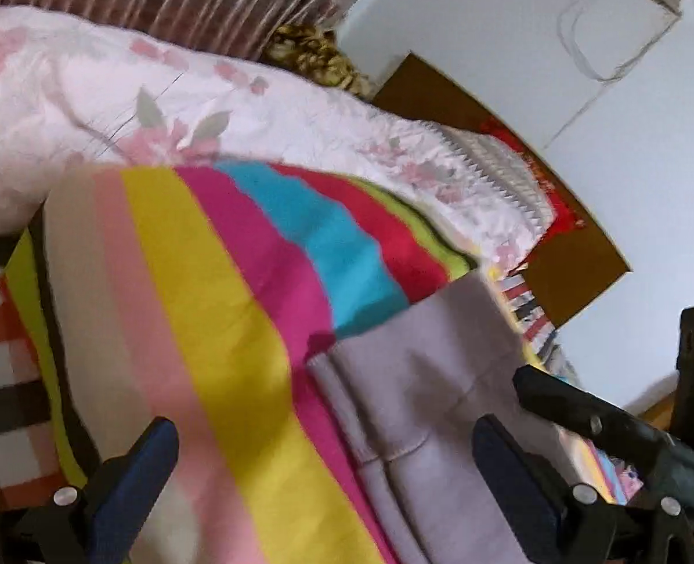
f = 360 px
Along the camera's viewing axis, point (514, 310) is 115.5 cm out.
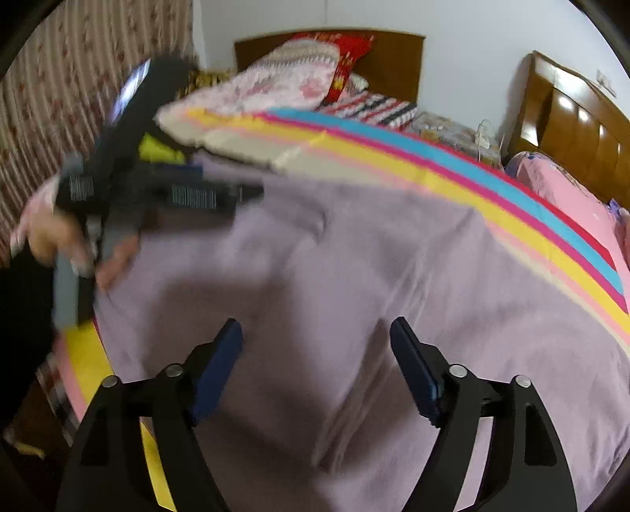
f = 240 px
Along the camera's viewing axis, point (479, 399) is 5.2 cm out.
